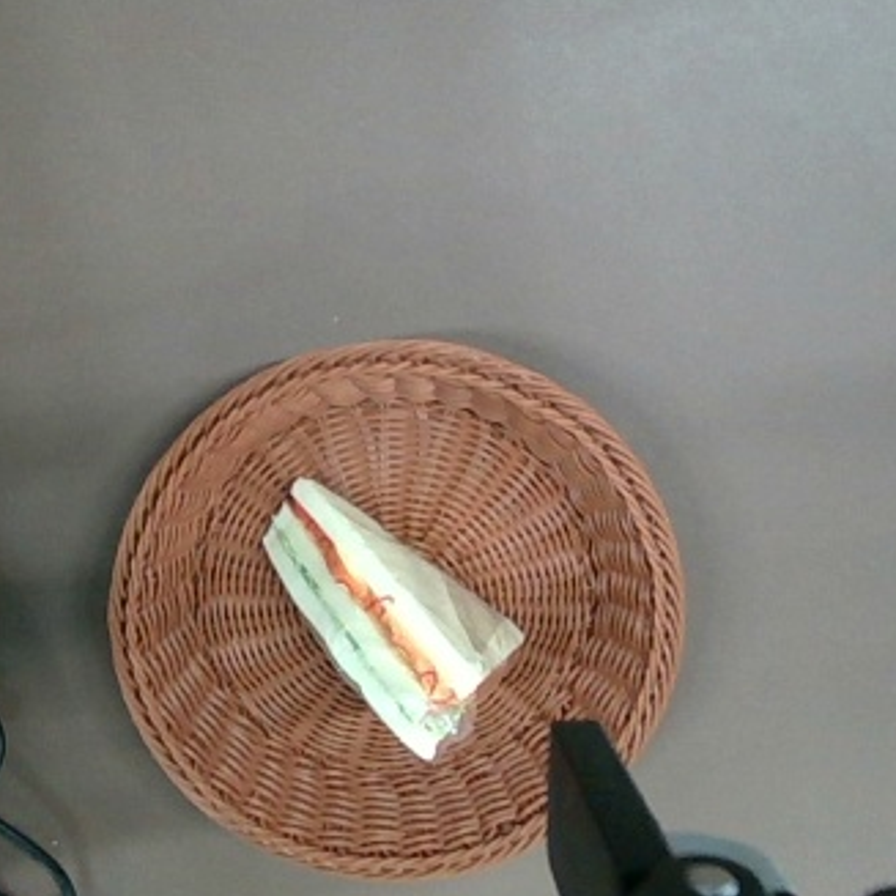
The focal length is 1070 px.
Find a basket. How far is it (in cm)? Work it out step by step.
Location: (590, 538)
Edges: (185, 791), (603, 420)
Apparent size = sqrt((603 - 185)^2 + (791 - 420)^2) = 559 px
Actual size ≈ 29.0 cm
Depth = focal length * actual size / apparent size = 1070 * 29.0 / 559 = 55.5 cm
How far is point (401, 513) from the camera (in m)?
0.57
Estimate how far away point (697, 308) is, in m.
0.57
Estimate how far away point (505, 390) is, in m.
0.52
